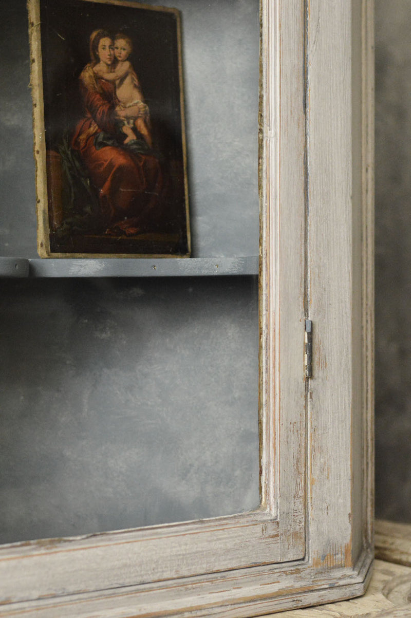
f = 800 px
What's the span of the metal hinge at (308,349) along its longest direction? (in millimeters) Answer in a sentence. I'd say 60 mm.
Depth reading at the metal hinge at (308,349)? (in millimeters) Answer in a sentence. Its depth is about 831 mm.
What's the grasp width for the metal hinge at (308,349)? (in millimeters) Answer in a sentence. I'd put it at 8 mm.
